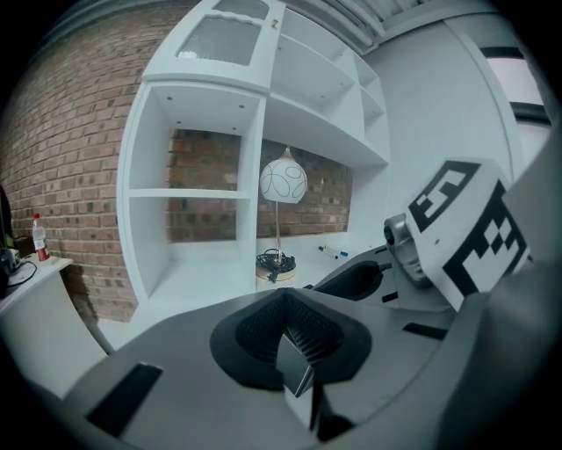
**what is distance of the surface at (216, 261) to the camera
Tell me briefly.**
Looking through the camera, the surface at (216, 261) is about 44.9 centimetres away.

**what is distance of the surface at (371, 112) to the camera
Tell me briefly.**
Looking through the camera, the surface at (371, 112) is about 55.0 centimetres away.

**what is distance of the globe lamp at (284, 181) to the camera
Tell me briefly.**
Looking through the camera, the globe lamp at (284, 181) is about 31.1 centimetres away.

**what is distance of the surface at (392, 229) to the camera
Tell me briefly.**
Looking through the camera, the surface at (392, 229) is about 8.9 centimetres away.

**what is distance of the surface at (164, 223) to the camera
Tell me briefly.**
Looking through the camera, the surface at (164, 223) is about 35.5 centimetres away.

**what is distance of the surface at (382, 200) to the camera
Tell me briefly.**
Looking through the camera, the surface at (382, 200) is about 62.8 centimetres away.

